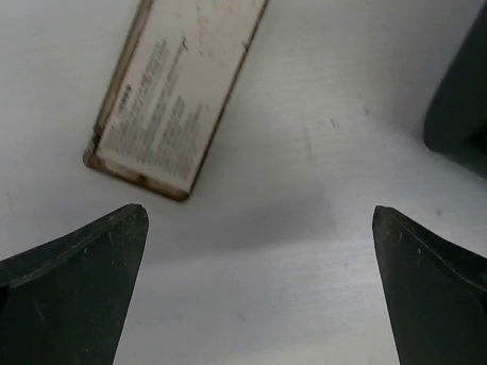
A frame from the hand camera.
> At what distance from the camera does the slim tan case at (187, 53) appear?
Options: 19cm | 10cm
19cm
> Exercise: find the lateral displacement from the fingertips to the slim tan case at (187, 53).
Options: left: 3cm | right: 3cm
left: 3cm
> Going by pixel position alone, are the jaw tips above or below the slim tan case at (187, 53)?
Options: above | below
below
